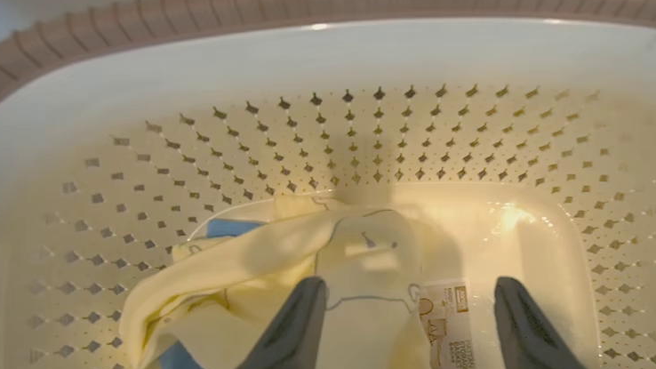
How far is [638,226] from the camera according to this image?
16.6 cm

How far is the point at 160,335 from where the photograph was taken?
176 mm

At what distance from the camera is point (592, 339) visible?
194mm

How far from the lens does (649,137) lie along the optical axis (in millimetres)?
149

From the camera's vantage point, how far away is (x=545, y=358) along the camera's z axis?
70mm

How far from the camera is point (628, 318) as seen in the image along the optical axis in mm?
173
